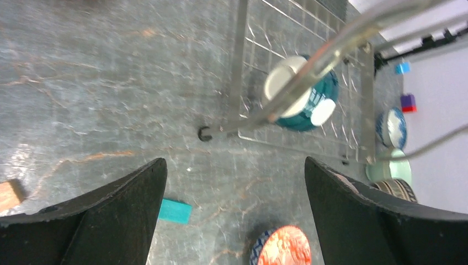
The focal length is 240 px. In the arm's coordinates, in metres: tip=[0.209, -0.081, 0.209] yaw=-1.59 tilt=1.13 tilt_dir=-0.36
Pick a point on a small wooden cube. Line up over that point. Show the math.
Small wooden cube: pixel (12, 197)
Spot straight below the gripper: (147, 165)
Gap right in the image ≈ -0.126 m
Gap up in the image ≈ -0.029 m
Image right, in the arm's axes = (cos(yaw), sin(yaw)) = (cos(-1.59), sin(-1.59)) = (-0.019, -1.000)
Image up, in the arm's axes = (-sin(yaw), cos(yaw)) = (1.000, -0.019)
Move = gap right × image right + gap up × image up = -0.126 × (-0.019, -1.000) + (-0.029) × (1.000, -0.019) = (-0.027, 0.127) m
Target = tip + move = (0.209, -0.081) + (-0.027, 0.127) = (0.182, 0.046) m
Length of the move = √((-0.027)² + 0.127²) = 0.130 m
Lined up already (within 0.02 m)? 0.130 ≥ 0.02, so no
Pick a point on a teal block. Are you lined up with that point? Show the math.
Teal block: pixel (174, 211)
Spot straight below the gripper: (147, 165)
Gap right in the image ≈ 0.030 m
Gap up in the image ≈ -0.057 m
Image right, in the arm's axes = (cos(yaw), sin(yaw)) = (cos(-1.59), sin(-1.59)) = (-0.019, -1.000)
Image up, in the arm's axes = (-sin(yaw), cos(yaw)) = (1.000, -0.019)
Move = gap right × image right + gap up × image up = 0.030 × (-0.019, -1.000) + (-0.057) × (1.000, -0.019) = (-0.058, -0.029) m
Target = tip + move = (0.209, -0.081) + (-0.058, -0.029) = (0.151, -0.110) m
Length of the move = √((-0.058)² + (-0.029)²) = 0.065 m
Lined up (within 0.02 m)? 0.065 ≥ 0.02, so no
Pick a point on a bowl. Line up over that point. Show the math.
Bowl: pixel (281, 248)
Spot straight below the gripper: (147, 165)
Gap right in the image ≈ 0.194 m
Gap up in the image ≈ -0.128 m
Image right, in the arm's axes = (cos(yaw), sin(yaw)) = (cos(-1.59), sin(-1.59)) = (-0.019, -1.000)
Image up, in the arm's axes = (-sin(yaw), cos(yaw)) = (1.000, -0.019)
Move = gap right × image right + gap up × image up = 0.194 × (-0.019, -1.000) + (-0.128) × (1.000, -0.019) = (-0.132, -0.192) m
Target = tip + move = (0.209, -0.081) + (-0.132, -0.192) = (0.077, -0.273) m
Length of the move = √((-0.132)² + (-0.192)²) = 0.233 m
Lined up already (within 0.02 m)? 0.233 ≥ 0.02, so no
